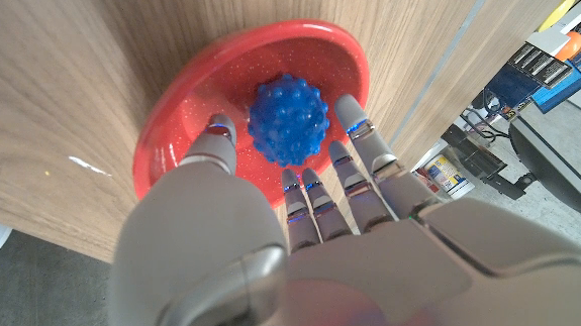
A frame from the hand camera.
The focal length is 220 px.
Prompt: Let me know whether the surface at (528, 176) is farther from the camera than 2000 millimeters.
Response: No

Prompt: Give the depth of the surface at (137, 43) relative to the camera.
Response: 117 millimeters

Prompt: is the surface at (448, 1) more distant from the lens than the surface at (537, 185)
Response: No

